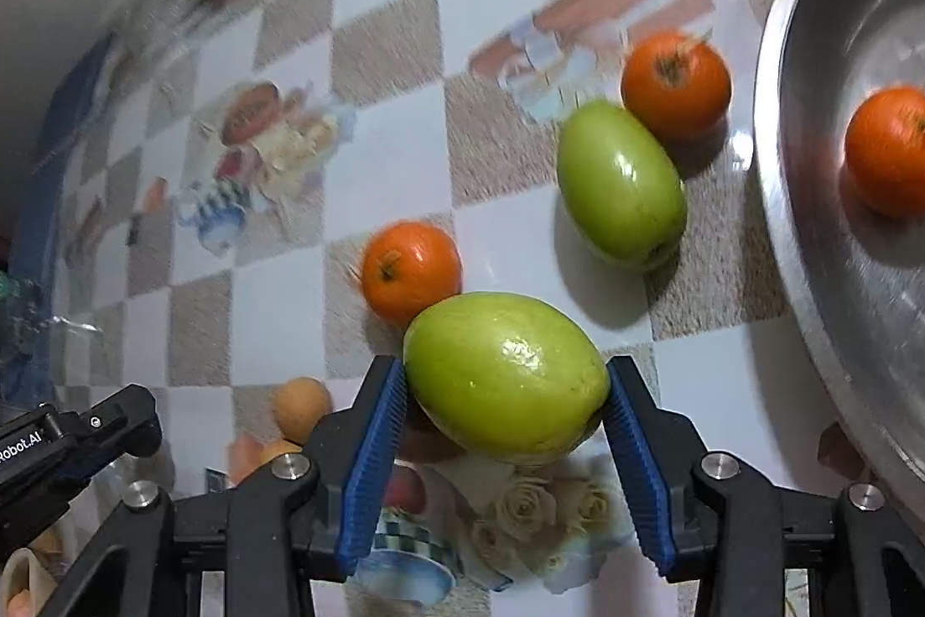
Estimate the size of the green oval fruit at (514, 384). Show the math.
Actual span ≈ 4.6 cm
Opposite edges: (447, 298), (568, 453)
Span in the image = √((568 - 447)² + (453 - 298)²) = 197 px
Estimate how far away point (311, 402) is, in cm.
18.1
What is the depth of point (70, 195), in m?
0.375
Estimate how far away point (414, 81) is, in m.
0.222
